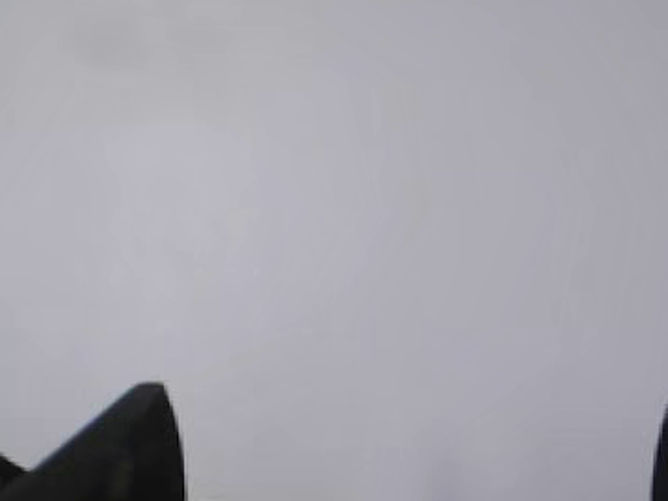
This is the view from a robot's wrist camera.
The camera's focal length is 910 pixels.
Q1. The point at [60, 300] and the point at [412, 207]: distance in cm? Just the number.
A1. 11

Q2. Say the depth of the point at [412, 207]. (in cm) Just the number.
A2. 29

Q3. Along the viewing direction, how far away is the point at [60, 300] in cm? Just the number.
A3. 29

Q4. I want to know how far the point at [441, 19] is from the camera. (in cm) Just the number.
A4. 30

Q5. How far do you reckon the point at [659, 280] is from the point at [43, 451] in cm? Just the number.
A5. 19

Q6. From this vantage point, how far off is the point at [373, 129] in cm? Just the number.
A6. 29

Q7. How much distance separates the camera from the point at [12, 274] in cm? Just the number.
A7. 29

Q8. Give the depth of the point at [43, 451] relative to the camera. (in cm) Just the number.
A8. 28

